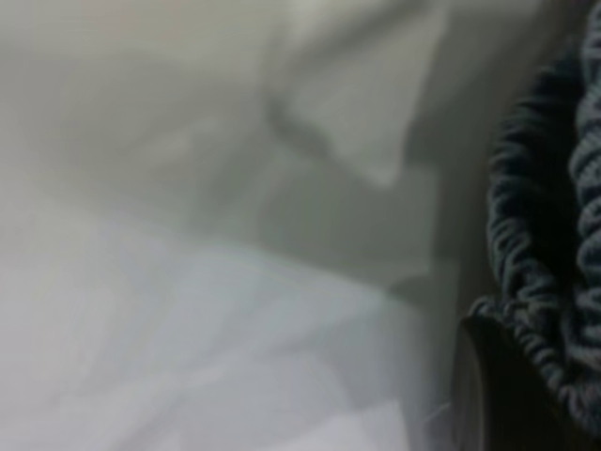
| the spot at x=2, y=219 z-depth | 115 millimeters |
